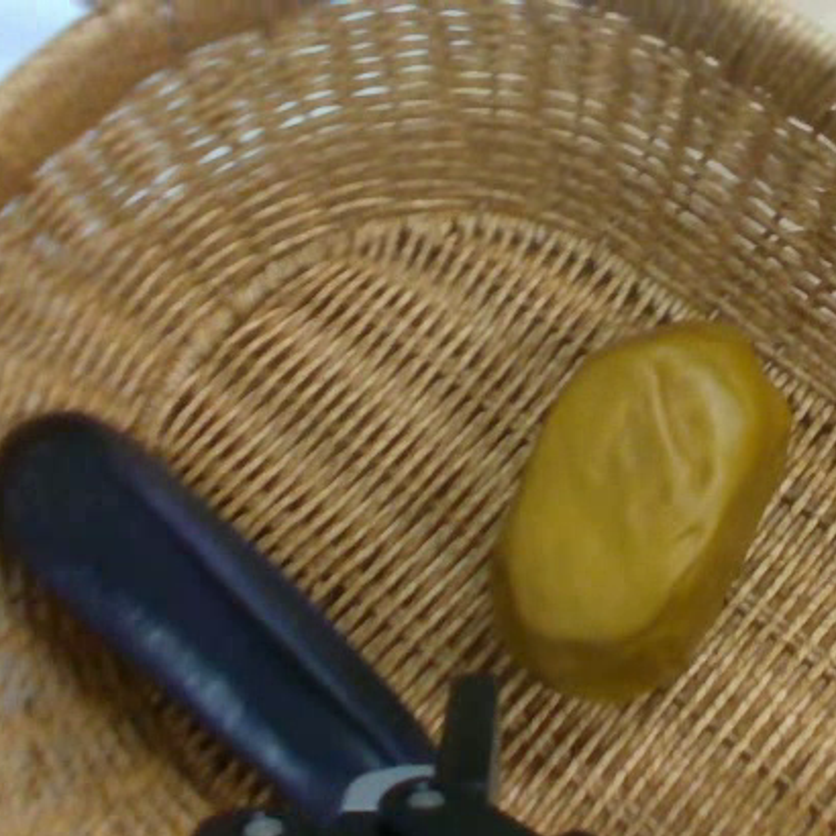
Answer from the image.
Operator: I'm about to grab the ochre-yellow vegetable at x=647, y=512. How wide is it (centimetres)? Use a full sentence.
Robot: The width across the ochre-yellow vegetable at x=647, y=512 works out to 5.4 cm.
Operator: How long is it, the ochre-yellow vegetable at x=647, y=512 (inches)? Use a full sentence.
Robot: At its longest, the ochre-yellow vegetable at x=647, y=512 measures roughly 3.6 in.
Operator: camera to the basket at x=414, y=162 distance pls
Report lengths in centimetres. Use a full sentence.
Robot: The depth of the basket at x=414, y=162 is 34.3 cm.
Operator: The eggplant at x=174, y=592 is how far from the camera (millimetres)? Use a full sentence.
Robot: The eggplant at x=174, y=592 appears at a camera distance of 288 mm.
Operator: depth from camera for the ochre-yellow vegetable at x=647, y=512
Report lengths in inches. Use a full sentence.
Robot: Measured from the camera, the ochre-yellow vegetable at x=647, y=512 is 10.4 in away.
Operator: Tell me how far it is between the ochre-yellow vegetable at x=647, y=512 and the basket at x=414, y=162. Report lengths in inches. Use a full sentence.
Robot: The ochre-yellow vegetable at x=647, y=512 and the basket at x=414, y=162 are 5.4 in apart.
